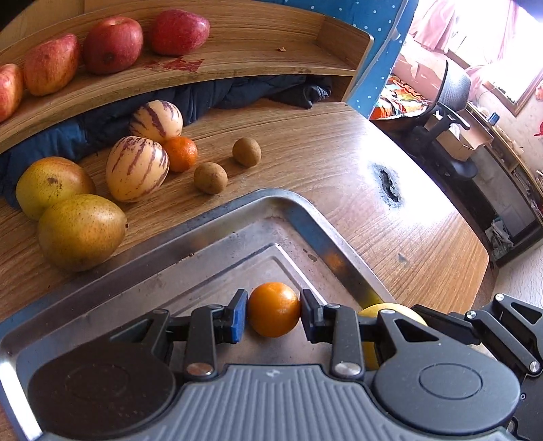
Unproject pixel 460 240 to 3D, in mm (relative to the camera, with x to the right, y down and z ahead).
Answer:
(254, 8, 273)

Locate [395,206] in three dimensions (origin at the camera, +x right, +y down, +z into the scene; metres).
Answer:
(0.141, -0.032, 0.265)

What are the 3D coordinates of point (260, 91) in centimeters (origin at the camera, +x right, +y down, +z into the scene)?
(-1.6, -18.9, 29.3)

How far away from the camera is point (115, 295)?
0.466 ft

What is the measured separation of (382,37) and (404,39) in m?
0.067

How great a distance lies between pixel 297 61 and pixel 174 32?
0.549 ft

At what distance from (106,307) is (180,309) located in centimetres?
5.3

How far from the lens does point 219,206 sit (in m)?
0.188

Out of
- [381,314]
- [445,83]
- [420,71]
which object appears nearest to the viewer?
[381,314]

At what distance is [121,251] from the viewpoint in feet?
0.532

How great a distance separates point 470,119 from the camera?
123.0cm

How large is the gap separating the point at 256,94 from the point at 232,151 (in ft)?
0.405

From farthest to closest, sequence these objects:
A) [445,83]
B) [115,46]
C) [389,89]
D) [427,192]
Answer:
[389,89], [445,83], [427,192], [115,46]

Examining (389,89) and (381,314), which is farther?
(389,89)

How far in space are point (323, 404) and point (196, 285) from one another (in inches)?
5.25

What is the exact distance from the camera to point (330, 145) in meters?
0.294

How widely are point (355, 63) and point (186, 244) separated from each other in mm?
374

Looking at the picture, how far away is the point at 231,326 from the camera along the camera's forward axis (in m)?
0.102

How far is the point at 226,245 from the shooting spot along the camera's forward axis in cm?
18.6

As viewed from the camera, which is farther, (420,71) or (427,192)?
(420,71)

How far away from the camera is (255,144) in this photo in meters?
0.225

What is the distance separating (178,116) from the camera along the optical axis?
20.2cm

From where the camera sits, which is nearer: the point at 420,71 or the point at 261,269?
the point at 261,269
